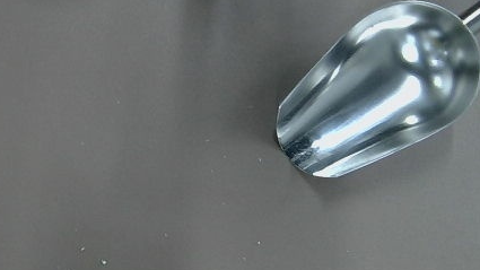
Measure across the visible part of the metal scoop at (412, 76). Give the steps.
Physical size ≈ 9.6 cm
Endpoints: (379, 9), (439, 129)
Size in the image = sqrt((439 - 379)^2 + (129 - 9)^2) = 134 px
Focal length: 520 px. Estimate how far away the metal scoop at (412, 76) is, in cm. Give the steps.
Depth = focal length * physical size / size in the image = 520 * 9.6 / 134 = 37.3 cm
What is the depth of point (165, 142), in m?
0.411
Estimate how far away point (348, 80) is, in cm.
38.4
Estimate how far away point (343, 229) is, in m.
0.390
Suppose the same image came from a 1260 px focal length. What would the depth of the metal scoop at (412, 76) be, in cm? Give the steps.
Depth = focal length * physical size / size in the image = 1260 * 9.6 / 134 = 90.3 cm
